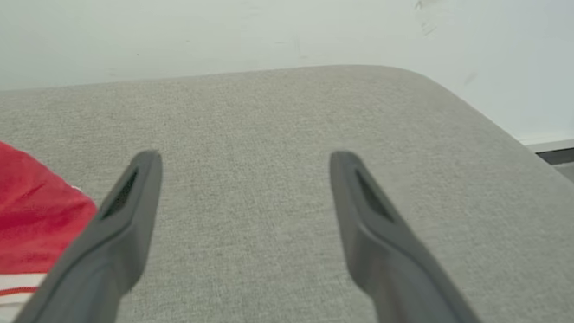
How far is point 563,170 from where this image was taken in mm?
949

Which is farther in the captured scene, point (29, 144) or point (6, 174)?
point (29, 144)

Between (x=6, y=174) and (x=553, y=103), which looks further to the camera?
(x=553, y=103)

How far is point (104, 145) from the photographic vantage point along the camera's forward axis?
30.8cm

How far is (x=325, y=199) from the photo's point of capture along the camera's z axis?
285mm

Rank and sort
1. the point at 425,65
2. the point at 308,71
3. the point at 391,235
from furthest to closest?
the point at 425,65 → the point at 308,71 → the point at 391,235

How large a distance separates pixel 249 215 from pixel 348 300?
0.076 metres

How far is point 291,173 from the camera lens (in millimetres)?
301

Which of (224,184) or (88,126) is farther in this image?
(88,126)

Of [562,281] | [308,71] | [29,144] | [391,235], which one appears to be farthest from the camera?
[308,71]

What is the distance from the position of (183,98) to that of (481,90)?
589 millimetres

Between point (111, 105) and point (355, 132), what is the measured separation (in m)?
0.217

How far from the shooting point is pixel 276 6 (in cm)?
58.4

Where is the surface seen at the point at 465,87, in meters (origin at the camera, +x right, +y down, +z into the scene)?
(0.306, -0.130, 0.761)

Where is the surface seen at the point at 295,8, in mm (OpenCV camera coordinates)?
(12, -218, 593)

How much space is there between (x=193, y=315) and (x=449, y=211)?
0.179 metres

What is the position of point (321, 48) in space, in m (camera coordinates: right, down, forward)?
(0.051, -0.171, 0.640)

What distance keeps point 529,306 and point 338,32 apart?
0.478 metres

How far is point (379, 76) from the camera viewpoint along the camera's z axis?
1.543ft

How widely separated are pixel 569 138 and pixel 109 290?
104.0cm

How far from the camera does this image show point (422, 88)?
1.505 ft

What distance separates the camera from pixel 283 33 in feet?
1.999

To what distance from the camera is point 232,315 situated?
0.211 m
